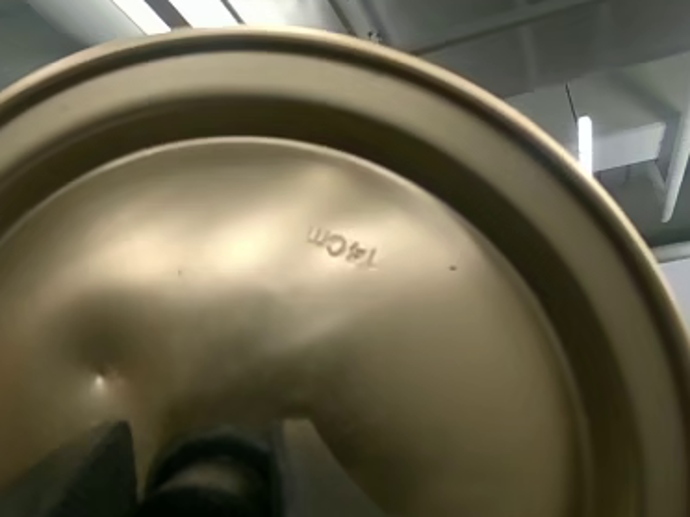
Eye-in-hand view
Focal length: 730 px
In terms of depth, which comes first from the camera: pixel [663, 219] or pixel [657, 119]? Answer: pixel [657, 119]
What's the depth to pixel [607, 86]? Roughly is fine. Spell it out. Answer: ten feet
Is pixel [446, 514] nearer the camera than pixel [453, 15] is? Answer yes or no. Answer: yes
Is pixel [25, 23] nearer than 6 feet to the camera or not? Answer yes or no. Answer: no
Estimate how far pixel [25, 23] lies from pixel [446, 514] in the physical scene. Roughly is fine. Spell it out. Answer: eight feet
